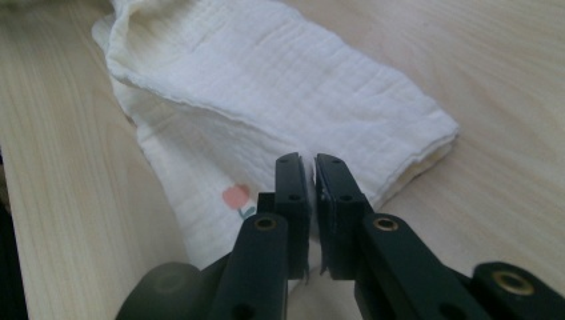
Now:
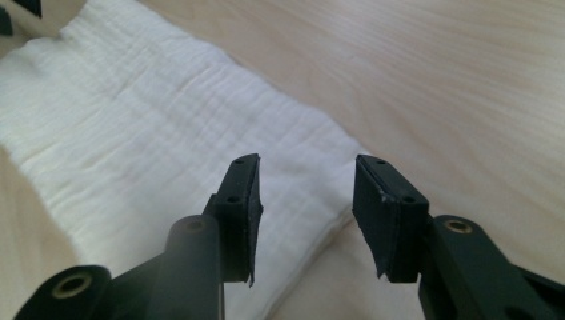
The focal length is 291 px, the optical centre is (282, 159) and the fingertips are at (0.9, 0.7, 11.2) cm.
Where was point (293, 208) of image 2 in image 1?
[371, 145]
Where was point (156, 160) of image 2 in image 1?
[234, 105]
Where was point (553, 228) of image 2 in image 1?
out of view
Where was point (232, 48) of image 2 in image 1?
[306, 10]
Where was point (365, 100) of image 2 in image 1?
[440, 66]
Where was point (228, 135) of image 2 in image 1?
[304, 85]
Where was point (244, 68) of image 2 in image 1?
[321, 26]
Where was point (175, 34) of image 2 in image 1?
out of view
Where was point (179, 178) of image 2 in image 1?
[255, 120]
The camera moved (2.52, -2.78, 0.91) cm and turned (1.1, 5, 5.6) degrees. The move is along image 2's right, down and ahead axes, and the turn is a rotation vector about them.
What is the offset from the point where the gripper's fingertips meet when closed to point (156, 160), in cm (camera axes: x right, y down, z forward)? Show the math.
Match in image 1: (234, 105)
Lens distortion: small
With the camera's turn undone = (234, 105) rotated by (-1.1, -5, -5.6) degrees = (203, 116)
Disparity in x = 203 - 156 = 47 px
Pixels from centre = 203 - 282 = -79 px
Depth = (focal length * move right - pixels from centre * move ahead) / disparity = (291 * 2.52 - (-79) * 0.91) / 47 = (733.32 - (-71.89)) / 47 = 805.21 / 47 = 17.1 cm
Right of the camera = (x - centre x) * depth / focal length = (156 - 282) * 17.1 / 291 = -7.4 cm
Down from the camera = (y - centre y) * depth / focal length = (160 - 159) * 17.1 / 291 = 0.1 cm
From the fingertips = (right, down, depth) - fingertips = (-7.4, 0.1, 17.1) - (0.9, 0.7, 11.2) = (-8.3, -0.6, 5.9) cm
Between the fingers? no
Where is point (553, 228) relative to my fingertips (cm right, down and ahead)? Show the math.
Match in image 1: out of view, so can't triangulate
Estimated depth ≈ 12.7 cm
Right of the camera ≈ 12.0 cm
Down from the camera ≈ 3.0 cm
From the fingertips = (right, down, depth) - fingertips = (12.0, 3.0, 12.7) - (0.9, 0.7, 11.2) = (11.1, 2.3, 1.5) cm
Between the fingers? no
